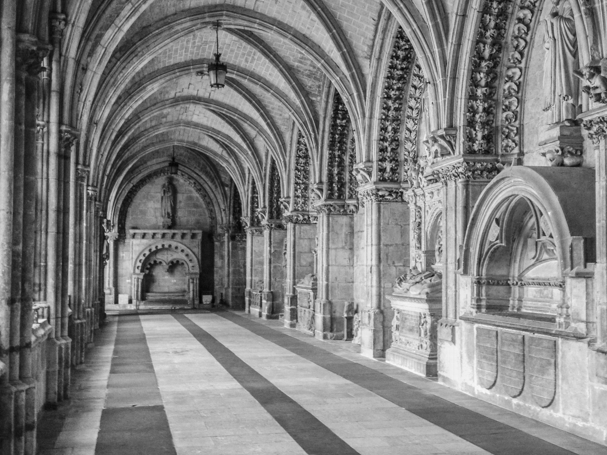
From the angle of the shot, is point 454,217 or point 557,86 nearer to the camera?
point 557,86

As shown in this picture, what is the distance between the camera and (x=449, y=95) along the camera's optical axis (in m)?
9.26

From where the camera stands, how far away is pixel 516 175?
7461 mm

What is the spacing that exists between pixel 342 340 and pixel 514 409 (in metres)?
7.57

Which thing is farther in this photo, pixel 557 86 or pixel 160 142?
pixel 160 142

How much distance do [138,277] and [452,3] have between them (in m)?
21.6

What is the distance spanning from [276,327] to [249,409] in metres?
10.8

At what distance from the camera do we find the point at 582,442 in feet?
19.9

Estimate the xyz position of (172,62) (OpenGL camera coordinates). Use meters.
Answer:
(-3.10, 3.90, -16.52)

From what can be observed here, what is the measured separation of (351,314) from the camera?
14.8 meters

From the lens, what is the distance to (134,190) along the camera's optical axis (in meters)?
29.6

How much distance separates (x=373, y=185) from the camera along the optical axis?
12.4m

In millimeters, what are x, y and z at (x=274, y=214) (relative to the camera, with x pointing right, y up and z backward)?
(-906, 395, -21516)

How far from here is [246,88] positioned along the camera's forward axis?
18.0 meters

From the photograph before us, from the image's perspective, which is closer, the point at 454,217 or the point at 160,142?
the point at 454,217

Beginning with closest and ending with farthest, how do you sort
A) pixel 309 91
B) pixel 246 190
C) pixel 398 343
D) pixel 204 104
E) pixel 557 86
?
pixel 557 86 → pixel 398 343 → pixel 309 91 → pixel 204 104 → pixel 246 190

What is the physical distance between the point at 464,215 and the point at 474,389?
221 cm

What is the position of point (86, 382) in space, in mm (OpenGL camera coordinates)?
(-2821, -2023, -9125)

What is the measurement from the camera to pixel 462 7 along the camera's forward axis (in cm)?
902

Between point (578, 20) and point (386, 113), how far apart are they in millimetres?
6211

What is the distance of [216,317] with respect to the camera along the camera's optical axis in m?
21.8

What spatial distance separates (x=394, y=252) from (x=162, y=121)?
40.1ft

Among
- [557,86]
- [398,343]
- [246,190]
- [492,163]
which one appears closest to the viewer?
[557,86]
